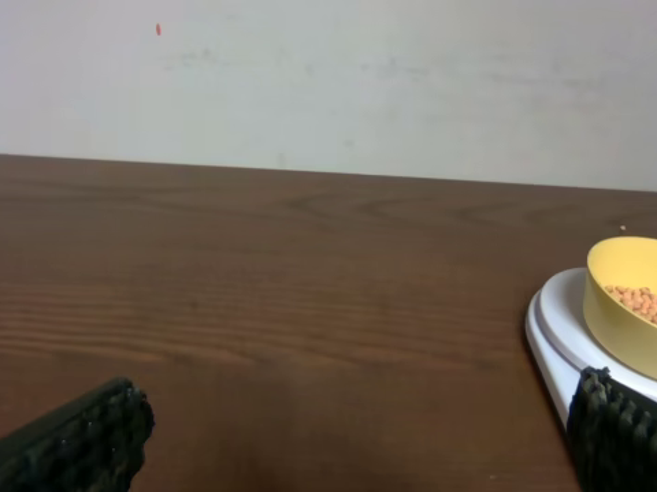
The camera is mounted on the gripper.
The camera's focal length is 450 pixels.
Compare the depth of the spot at pixel (119, 309) and the white scale at (564, 340); which is closer to the camera?
The white scale at (564, 340), it seems.
Find the distance between the spot at pixel (414, 58) and the camera.
It's about 53.5 cm away.
Farther one, the spot at pixel (381, 302) or the spot at pixel (364, 93)?
Looks like the spot at pixel (364, 93).
Can you estimate how far the spot at pixel (364, 93) is from the white scale at (564, 340)?
My estimate is 38.9 cm.
Does the camera see the spot at pixel (537, 213) from a shorter distance than the spot at pixel (149, 362)? (Y/N)
N
Is the spot at pixel (278, 125) more distant from the camera than 84 cm? (Y/N)
N
What distance is there between the spot at pixel (537, 213) and the spot at pixel (414, 58)?
roughly 24.3 cm
What's the distance between the spot at pixel (149, 362) and the spot at pixel (278, 125)?
Best guess: 36.4 cm.
